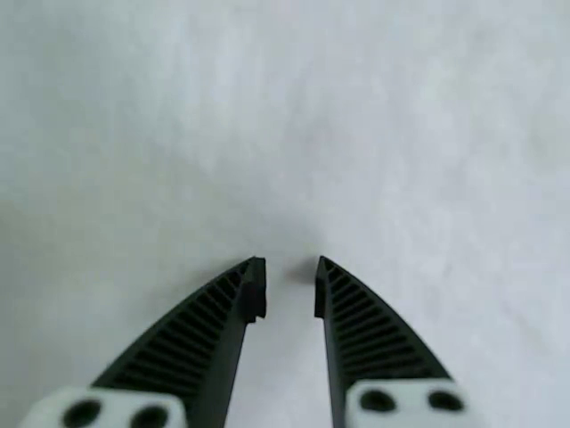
What's the depth of point (x=451, y=288) in this frame, in m?
0.126 meters.
Checking: how far is point (x=516, y=160) from my camera right now, in m?
0.119 meters.
I want to know how far point (x=204, y=287) is from point (x=16, y=158). Measure in m.
0.073 meters.
At what distance from the camera does point (x=16, y=158) appear, in m?
0.124 meters.
Please give distance of point (x=516, y=160) from point (x=121, y=49). Measure in m.
0.120 meters.
For this image, determine the depth of point (x=121, y=49). Measure in m.
0.117 meters.
how far apart point (x=497, y=298) and point (x=137, y=169)
Measure in m.
0.118 meters.
